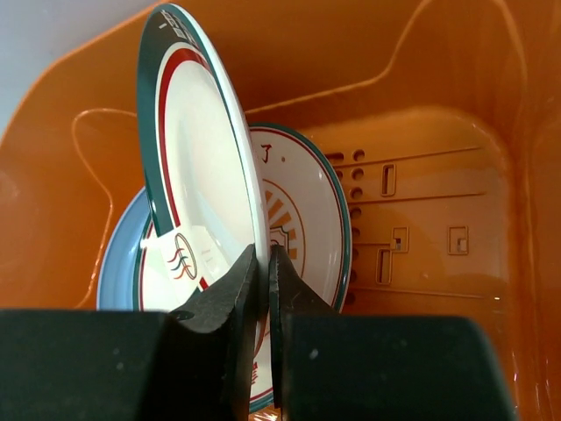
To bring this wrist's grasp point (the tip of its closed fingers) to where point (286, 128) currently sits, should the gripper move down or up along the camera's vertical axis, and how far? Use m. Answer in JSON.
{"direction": "up", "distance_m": 0.076}

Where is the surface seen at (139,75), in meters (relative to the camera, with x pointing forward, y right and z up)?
(0.227, -0.094, 0.093)

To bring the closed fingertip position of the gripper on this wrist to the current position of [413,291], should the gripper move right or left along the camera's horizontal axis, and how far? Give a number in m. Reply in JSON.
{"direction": "right", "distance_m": 0.092}

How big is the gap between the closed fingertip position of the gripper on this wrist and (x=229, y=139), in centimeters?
6.5

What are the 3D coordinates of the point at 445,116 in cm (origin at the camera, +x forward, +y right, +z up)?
(23.6, 11.4, 6.9)

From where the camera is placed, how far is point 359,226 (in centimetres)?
25.5

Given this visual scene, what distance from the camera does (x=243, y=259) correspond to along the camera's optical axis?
0.125 m

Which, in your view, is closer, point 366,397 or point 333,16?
point 366,397

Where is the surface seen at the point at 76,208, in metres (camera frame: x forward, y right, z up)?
(0.329, -0.197, 0.007)

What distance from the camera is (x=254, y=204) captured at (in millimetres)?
117

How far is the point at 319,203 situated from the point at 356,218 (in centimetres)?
5.9

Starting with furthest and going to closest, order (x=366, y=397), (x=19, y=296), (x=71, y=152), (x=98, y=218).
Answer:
(x=98, y=218) → (x=71, y=152) → (x=19, y=296) → (x=366, y=397)

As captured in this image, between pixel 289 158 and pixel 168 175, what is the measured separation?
10.0 centimetres

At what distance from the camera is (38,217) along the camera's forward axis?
0.993 feet

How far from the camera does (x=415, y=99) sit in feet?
0.782

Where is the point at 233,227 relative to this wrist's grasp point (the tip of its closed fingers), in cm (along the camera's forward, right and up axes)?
(3.8, -1.9, 1.0)

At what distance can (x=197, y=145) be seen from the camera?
22.0cm

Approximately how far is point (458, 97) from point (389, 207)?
83 mm

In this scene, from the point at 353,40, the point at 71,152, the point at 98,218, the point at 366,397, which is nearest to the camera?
the point at 366,397

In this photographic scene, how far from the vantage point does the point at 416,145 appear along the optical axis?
0.247 metres

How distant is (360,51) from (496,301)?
168 mm

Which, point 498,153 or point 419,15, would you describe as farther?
point 498,153

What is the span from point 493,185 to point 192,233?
203 millimetres

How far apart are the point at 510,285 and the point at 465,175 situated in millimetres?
73

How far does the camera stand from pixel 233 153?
0.174m

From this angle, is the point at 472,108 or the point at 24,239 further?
the point at 24,239

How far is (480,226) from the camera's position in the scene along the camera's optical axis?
8.23 inches
